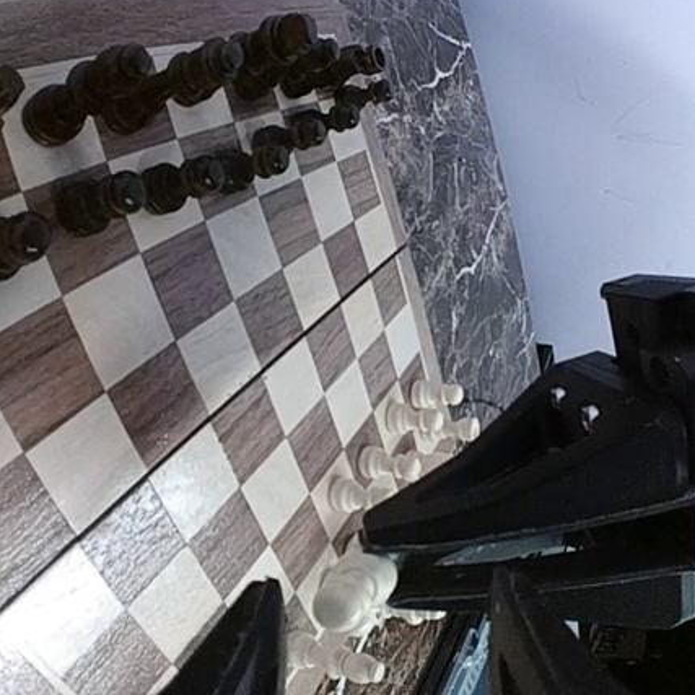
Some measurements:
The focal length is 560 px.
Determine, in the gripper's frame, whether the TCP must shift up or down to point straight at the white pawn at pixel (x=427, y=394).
Down
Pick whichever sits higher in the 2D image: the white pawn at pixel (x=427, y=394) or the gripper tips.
The white pawn at pixel (x=427, y=394)
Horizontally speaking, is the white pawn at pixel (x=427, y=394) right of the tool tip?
Yes
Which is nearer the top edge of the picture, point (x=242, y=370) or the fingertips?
Point (x=242, y=370)
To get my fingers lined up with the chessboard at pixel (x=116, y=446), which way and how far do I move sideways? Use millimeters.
76 millimetres left
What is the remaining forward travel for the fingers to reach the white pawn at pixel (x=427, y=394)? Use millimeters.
Approx. 197 millimetres
